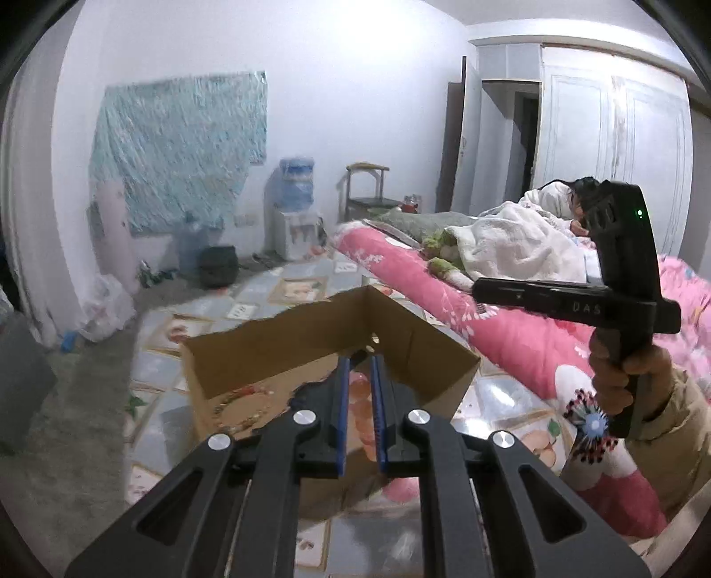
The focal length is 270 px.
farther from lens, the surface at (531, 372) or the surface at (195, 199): the surface at (195, 199)
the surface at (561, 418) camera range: 0.32 meters
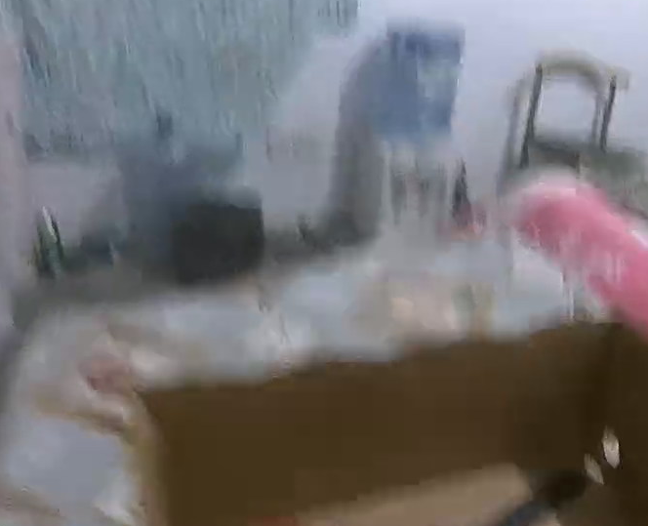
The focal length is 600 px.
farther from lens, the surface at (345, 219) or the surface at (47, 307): the surface at (345, 219)
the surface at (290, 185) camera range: 2.10 meters
